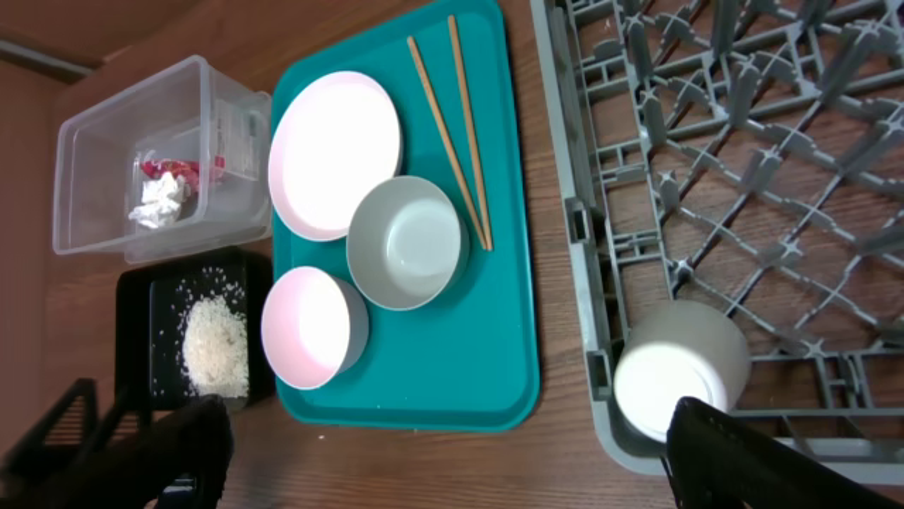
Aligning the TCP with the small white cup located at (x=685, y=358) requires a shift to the right.
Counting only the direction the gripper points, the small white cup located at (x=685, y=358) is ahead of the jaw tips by 0.12m.
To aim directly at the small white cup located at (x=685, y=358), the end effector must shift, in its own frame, down.
